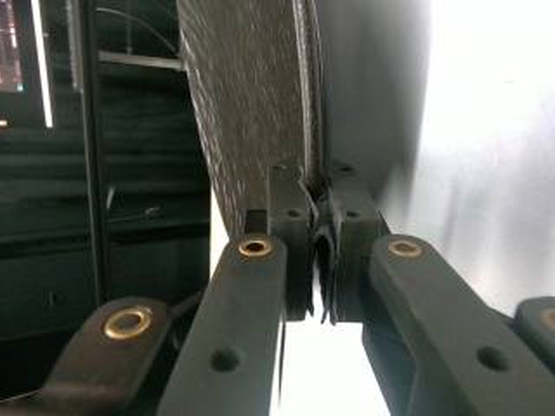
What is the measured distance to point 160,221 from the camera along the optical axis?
51.63 inches

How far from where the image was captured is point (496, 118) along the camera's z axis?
106 millimetres

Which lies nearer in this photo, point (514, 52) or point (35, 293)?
point (514, 52)

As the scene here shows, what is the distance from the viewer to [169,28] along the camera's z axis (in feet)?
4.807

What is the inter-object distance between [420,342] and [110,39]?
1633mm

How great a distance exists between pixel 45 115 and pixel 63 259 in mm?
525

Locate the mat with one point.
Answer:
[247,85]

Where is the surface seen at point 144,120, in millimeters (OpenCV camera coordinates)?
(-573, -378, 1634)

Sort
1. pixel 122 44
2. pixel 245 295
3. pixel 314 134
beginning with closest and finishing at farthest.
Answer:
pixel 245 295, pixel 314 134, pixel 122 44

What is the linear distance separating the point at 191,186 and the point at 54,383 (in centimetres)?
178.6

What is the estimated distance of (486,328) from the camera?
0.188ft

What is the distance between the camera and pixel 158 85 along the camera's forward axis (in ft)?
5.271

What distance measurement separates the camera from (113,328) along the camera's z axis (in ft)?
0.205

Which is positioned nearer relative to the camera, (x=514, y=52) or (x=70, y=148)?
(x=514, y=52)

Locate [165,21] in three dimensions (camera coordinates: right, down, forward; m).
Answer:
(-0.433, -0.722, 1.458)

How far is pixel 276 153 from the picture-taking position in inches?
6.63

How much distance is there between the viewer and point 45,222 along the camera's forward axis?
1.735 meters
